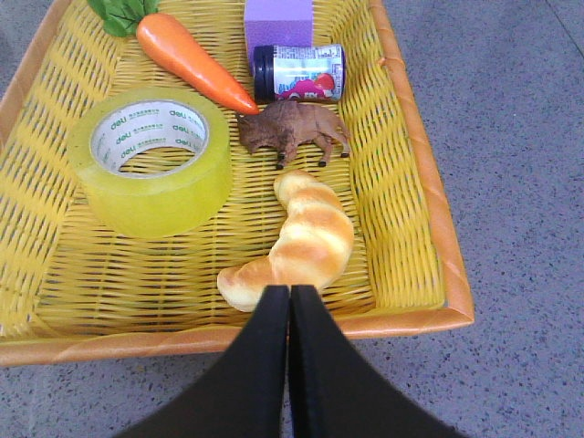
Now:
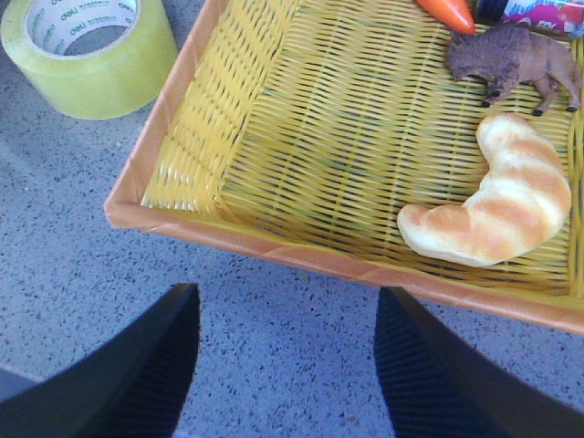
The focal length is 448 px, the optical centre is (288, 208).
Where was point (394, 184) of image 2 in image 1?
[213, 254]
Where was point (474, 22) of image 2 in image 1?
[257, 104]
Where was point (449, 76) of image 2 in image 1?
[246, 150]
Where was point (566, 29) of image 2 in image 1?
[326, 95]
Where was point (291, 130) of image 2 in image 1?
[107, 230]
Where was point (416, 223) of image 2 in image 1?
[230, 283]
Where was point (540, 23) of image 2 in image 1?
[306, 94]
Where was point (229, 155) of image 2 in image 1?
[42, 271]
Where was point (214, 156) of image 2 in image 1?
[22, 276]
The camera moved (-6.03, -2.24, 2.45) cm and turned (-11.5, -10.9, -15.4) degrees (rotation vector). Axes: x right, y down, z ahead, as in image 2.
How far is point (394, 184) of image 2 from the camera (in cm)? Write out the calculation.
Same point in image 1: (213, 254)
Lens distortion: small
Corrected for the turn = (213, 254) rotated by (11.5, 10.9, 15.4) degrees = (301, 155)
Shift in x = 301 - 394 = -93 px
Pixels from centre = 301 - 288 = 13 px
Depth = (focal length * move right - pixels from centre * move ahead) / shift = (448 * (-6.03) - 13 * 2.45) / (-93) = (-2701.44 - 31.85) / (-93) = -2733.29 / (-93) = 29.4 cm
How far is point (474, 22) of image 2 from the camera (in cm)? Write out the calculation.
Same point in image 1: (257, 104)
Lens distortion: small
Corrected for the turn = (257, 104) rotated by (11.5, 10.9, 15.4) degrees = (387, 9)
Shift in x = 387 - 474 = -87 px
Pixels from centre = 387 - 288 = 99 px
Depth = (focal length * move right - pixels from centre * move ahead) / shift = (448 * (-6.03) - 99 * 2.45) / (-87) = (-2701.44 - 242.55) / (-87) = -2943.99 / (-87) = 33.8 cm
